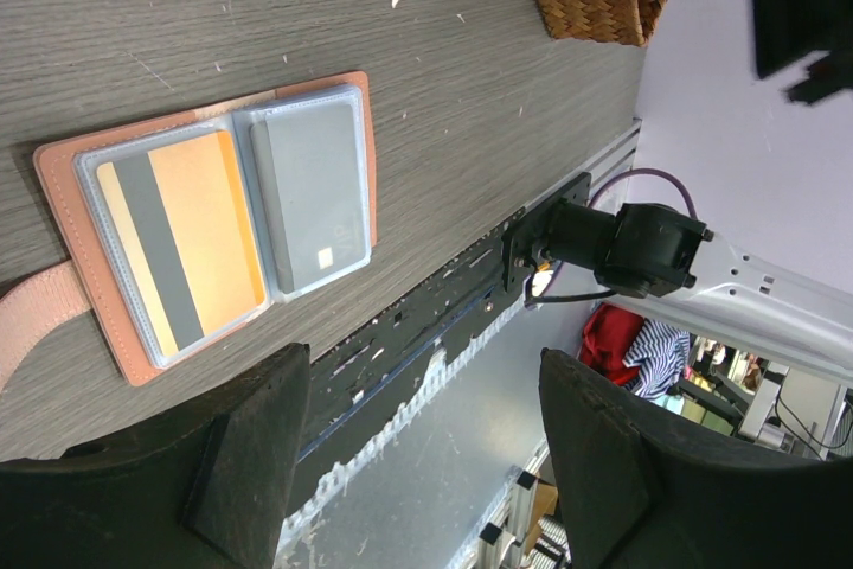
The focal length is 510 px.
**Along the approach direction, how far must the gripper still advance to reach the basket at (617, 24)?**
About 30.7 cm

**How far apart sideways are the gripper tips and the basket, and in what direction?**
14.0 cm to the right

